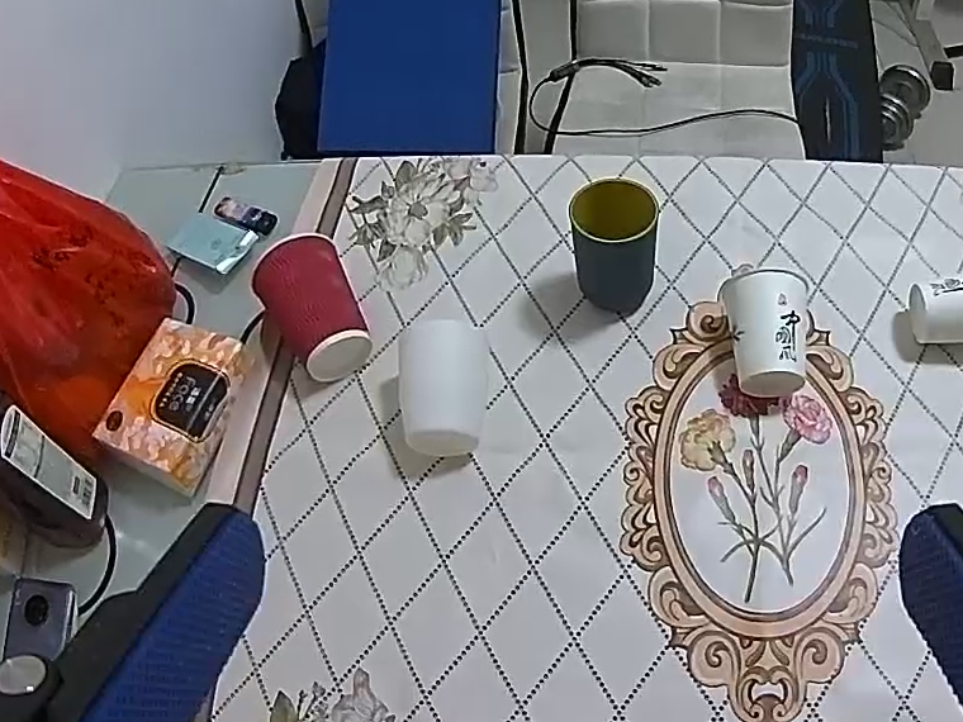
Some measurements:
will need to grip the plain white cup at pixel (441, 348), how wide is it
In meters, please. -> 0.067 m
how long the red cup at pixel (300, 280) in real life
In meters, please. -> 0.129 m
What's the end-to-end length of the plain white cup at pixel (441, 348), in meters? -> 0.105 m
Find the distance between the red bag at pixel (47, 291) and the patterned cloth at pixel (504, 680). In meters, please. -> 0.485 m
